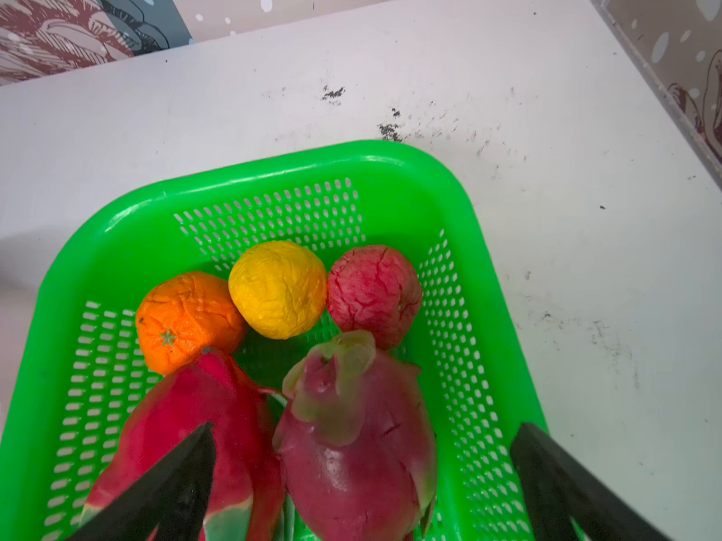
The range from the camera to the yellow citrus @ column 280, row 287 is 202 millimeters.
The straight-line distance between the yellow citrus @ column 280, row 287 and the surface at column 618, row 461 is 259 millimeters.
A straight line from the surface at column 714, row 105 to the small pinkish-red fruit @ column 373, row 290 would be 430 millimeters long.
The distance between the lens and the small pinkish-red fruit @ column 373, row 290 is 196 millimeters.
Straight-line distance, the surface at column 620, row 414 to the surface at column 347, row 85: 394 millimeters.
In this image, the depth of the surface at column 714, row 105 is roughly 315 millimeters.
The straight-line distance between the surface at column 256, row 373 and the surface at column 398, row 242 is 154 millimeters.
